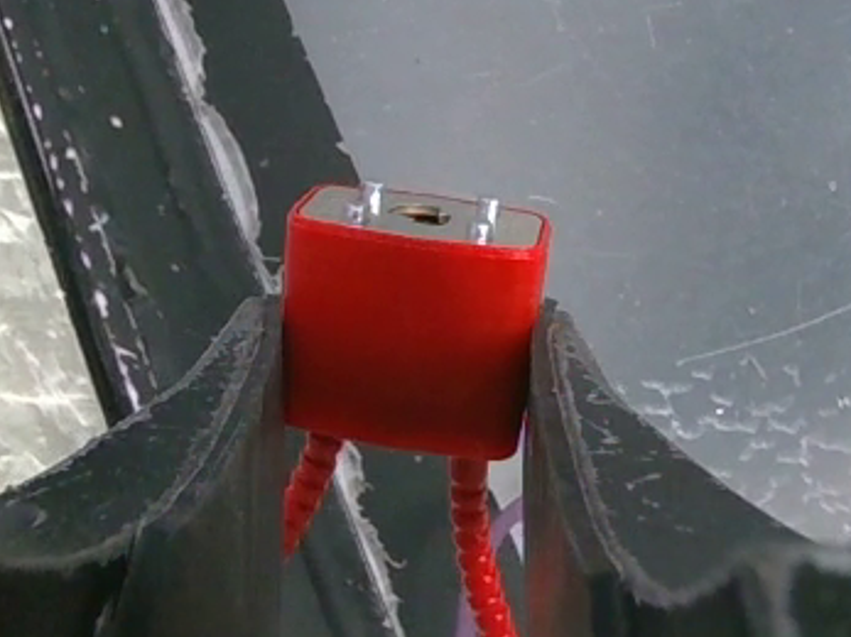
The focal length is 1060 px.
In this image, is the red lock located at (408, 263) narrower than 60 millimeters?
yes
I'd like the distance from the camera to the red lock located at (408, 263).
130 millimeters
